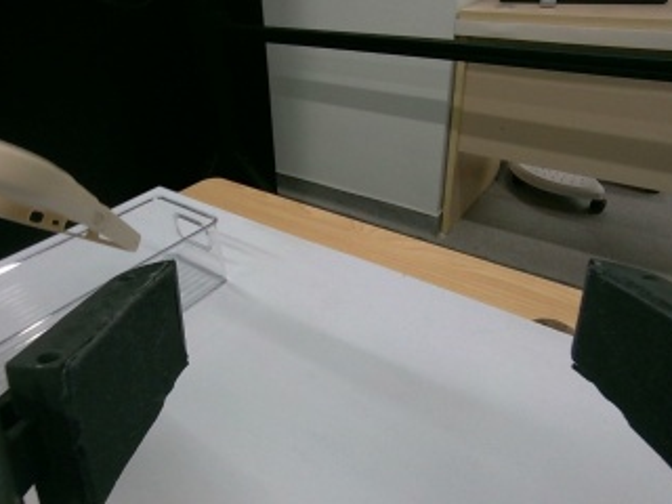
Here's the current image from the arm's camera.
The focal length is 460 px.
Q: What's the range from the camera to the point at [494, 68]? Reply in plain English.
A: Close to 1308 mm.
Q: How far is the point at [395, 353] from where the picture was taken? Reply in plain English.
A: Roughly 383 mm from the viewpoint.
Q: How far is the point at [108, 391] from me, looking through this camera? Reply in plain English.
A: 67 mm from the camera.
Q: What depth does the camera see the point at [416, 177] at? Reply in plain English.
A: It's about 1621 mm away.
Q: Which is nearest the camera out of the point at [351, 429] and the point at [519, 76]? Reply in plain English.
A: The point at [351, 429] is closest.
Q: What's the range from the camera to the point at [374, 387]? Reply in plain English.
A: The depth is 355 mm.
